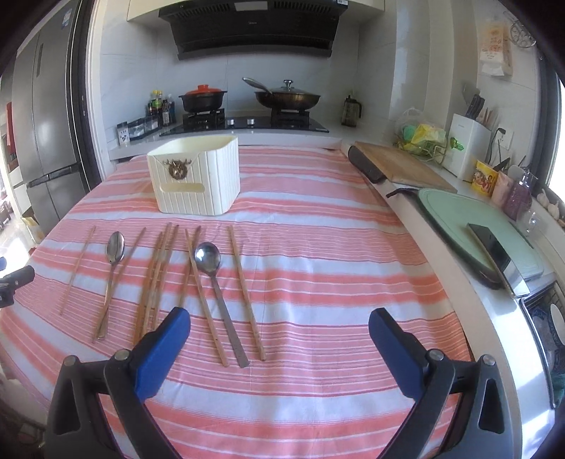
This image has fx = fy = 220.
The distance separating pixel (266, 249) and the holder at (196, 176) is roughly 17.2 cm.
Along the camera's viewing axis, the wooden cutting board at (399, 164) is 49.0 cm out.
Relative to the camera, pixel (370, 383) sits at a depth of 17.3 cm.
